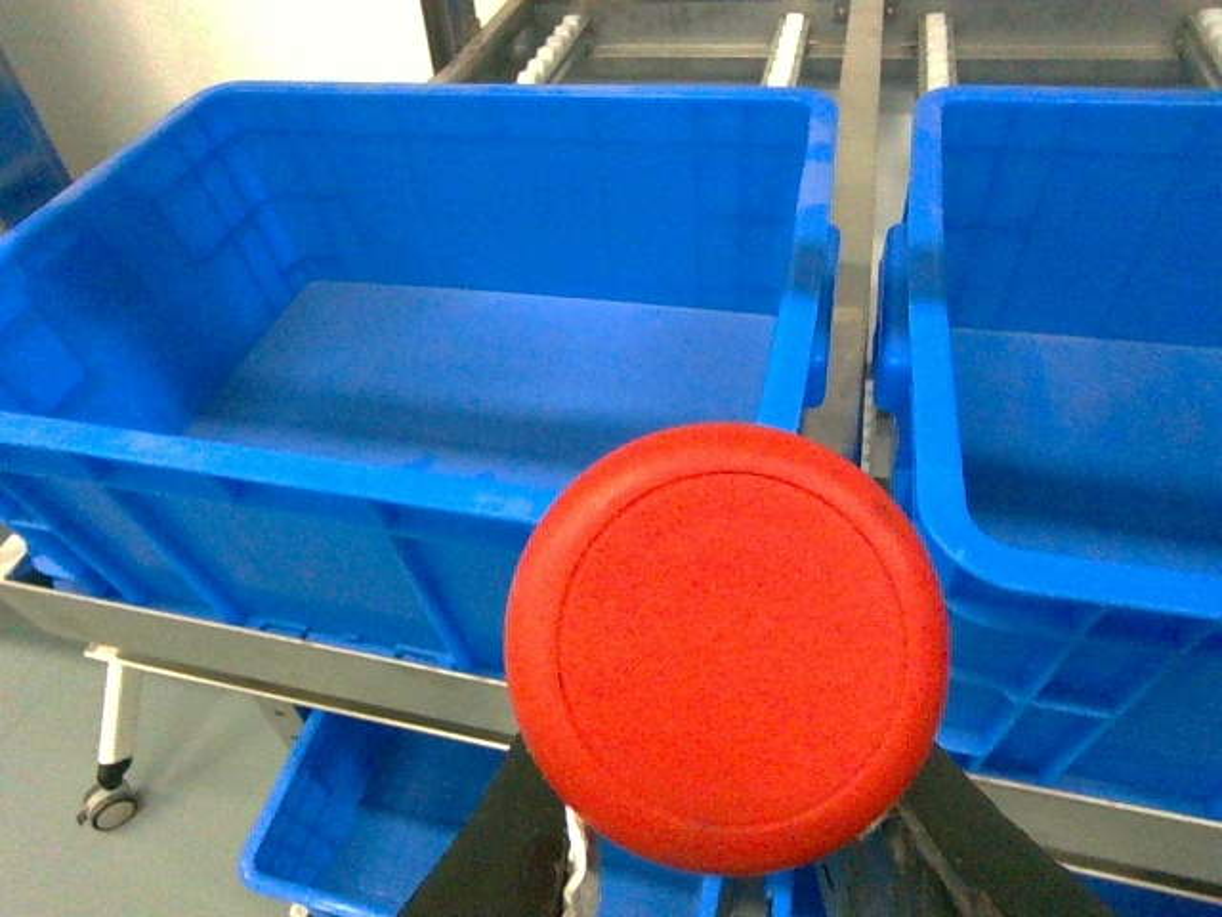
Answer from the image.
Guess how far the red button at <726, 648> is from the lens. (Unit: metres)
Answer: 0.060 m, roughly.
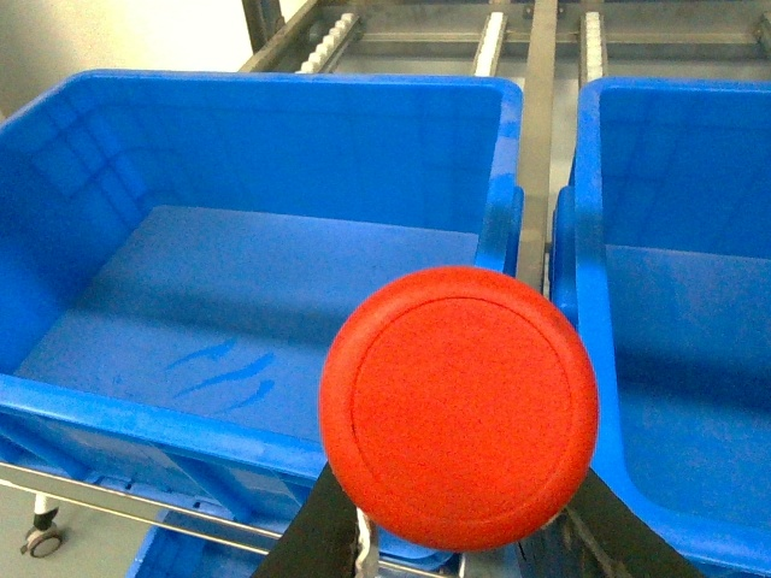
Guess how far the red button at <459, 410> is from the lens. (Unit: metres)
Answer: 0.059 m, roughly.
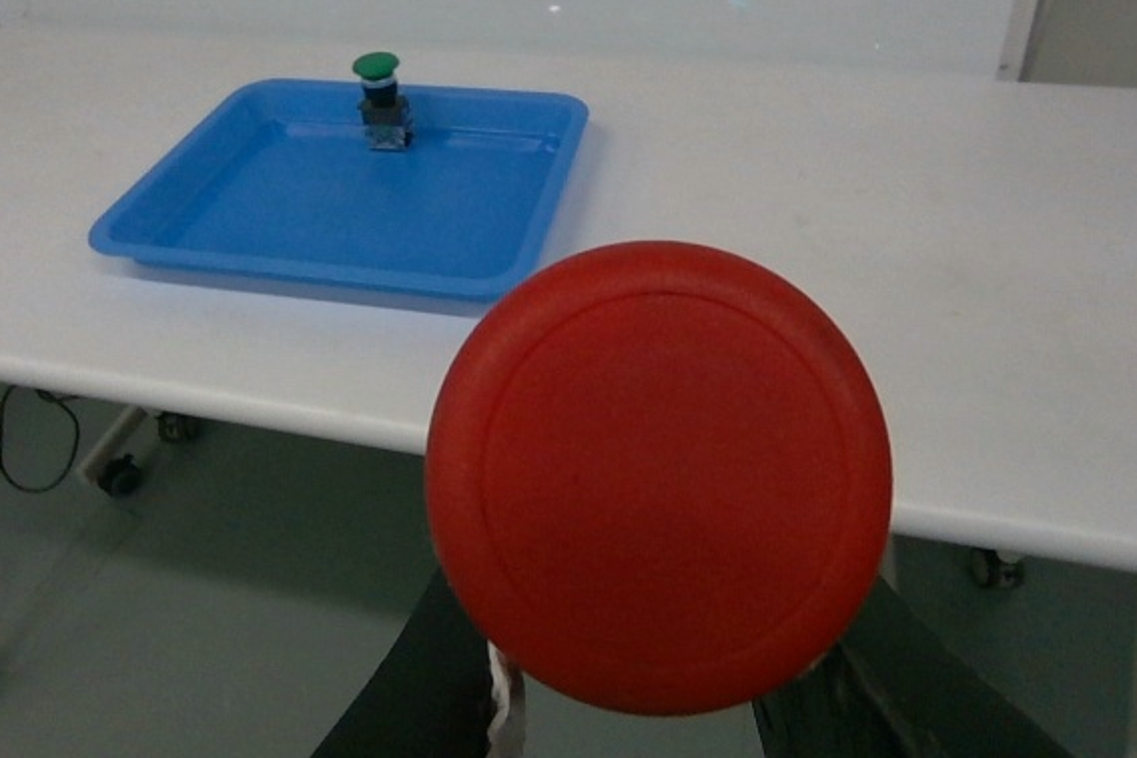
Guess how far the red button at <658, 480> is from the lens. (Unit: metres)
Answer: 0.063 m, roughly.
